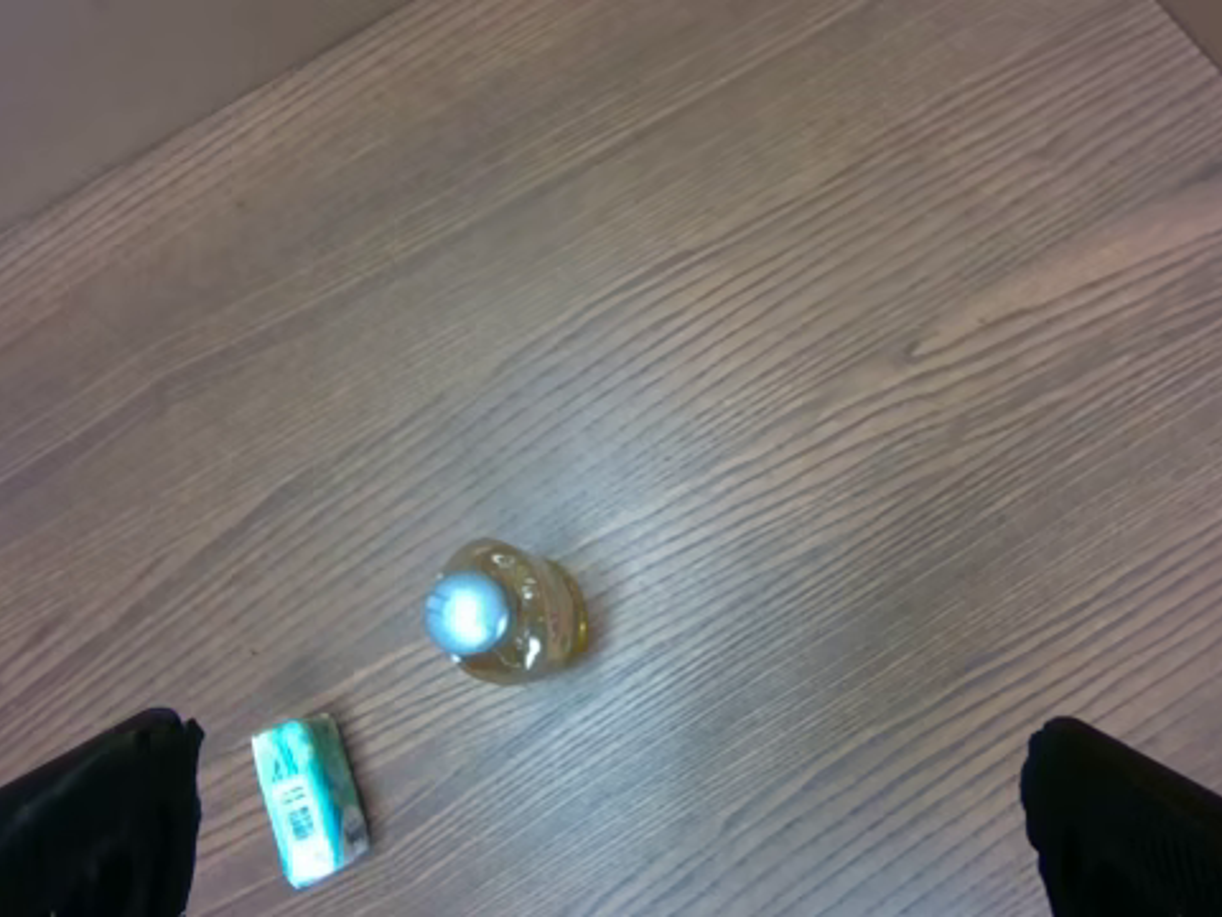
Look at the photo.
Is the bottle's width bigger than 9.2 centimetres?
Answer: no
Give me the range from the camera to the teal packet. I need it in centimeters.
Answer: around 40.4 centimetres
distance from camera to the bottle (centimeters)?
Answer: around 37.2 centimetres
